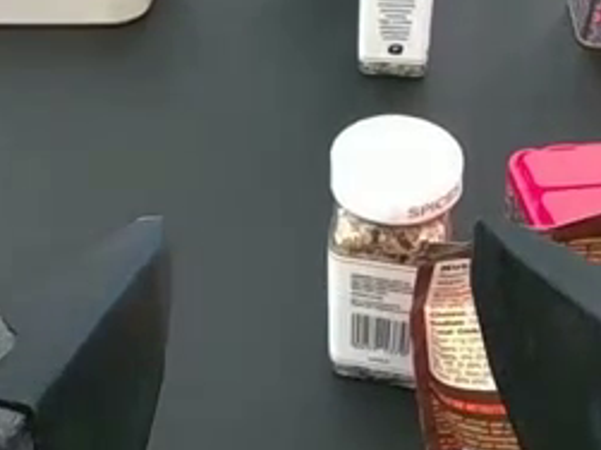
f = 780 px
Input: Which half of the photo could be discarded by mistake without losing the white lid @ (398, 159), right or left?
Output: left
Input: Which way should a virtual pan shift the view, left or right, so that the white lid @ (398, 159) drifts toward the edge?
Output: left
